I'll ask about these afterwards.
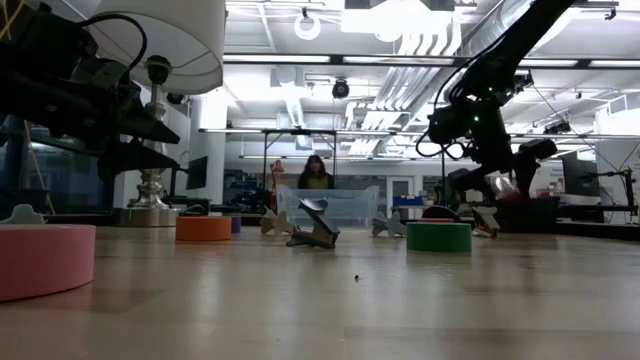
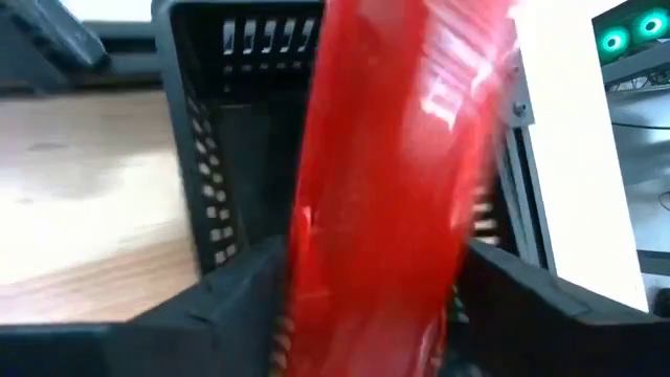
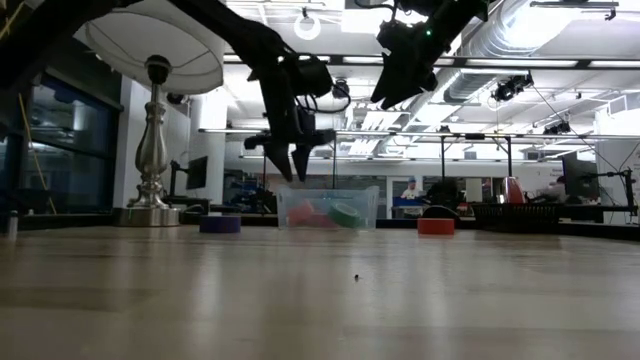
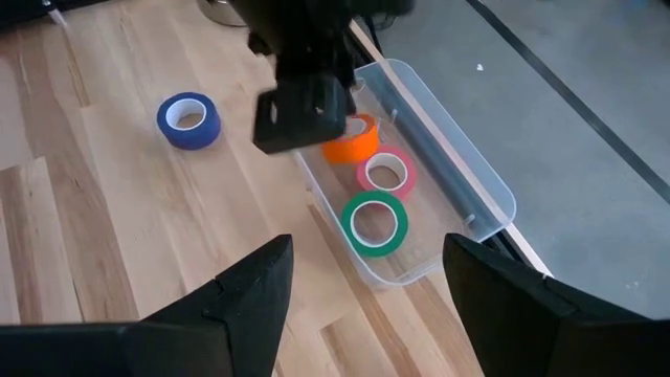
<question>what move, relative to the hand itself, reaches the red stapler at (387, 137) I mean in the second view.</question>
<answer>right: 0.0 cm, then up: 3.9 cm, then back: 1.7 cm</answer>
